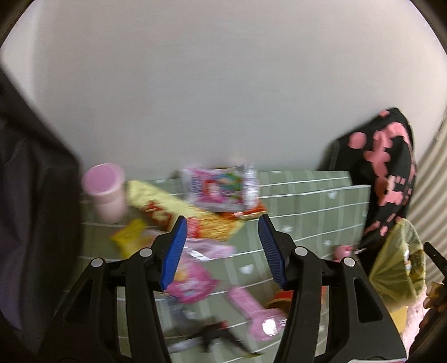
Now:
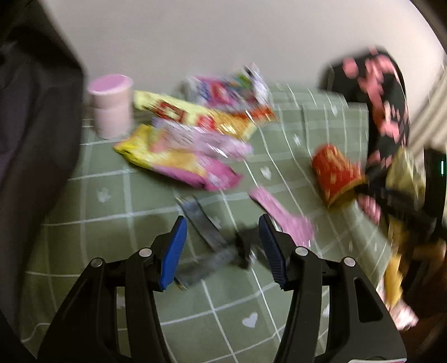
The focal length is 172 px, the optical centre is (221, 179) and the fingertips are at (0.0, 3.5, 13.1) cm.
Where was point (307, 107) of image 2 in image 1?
[302, 193]
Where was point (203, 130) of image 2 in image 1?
[188, 235]
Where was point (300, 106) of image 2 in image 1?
[295, 192]
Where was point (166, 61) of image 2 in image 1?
[158, 152]
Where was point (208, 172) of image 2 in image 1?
[189, 276]
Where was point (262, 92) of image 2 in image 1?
[252, 192]
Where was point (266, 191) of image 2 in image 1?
[241, 288]
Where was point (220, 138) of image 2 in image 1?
[204, 244]
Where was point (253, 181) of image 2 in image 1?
[230, 282]
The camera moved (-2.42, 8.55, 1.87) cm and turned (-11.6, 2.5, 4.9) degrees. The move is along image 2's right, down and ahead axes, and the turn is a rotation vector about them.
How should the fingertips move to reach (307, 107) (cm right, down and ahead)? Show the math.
Match in image 1: (302, 193)
Lens distortion: too large to triangulate
Estimated depth: about 25.7 cm
Right of the camera: about 15.2 cm
Down from the camera: about -12.6 cm
From the fingertips = (right, down, depth) - fingertips = (15.2, -12.6, 25.7) - (0.0, 3.5, 13.1) = (15.2, -16.1, 12.6) cm
Is that point where the fingertips would close? no
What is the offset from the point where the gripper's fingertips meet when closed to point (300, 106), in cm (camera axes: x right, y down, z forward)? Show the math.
Match in image 1: (295, 192)
Lens distortion: too large to triangulate
Estimated depth: about 25.9 cm
Right of the camera: about 13.8 cm
Down from the camera: about -12.8 cm
From the fingertips = (right, down, depth) - fingertips = (13.8, -12.8, 25.9) - (0.0, 3.5, 13.1) = (13.8, -16.3, 12.8) cm
Is that point where the fingertips would close? no
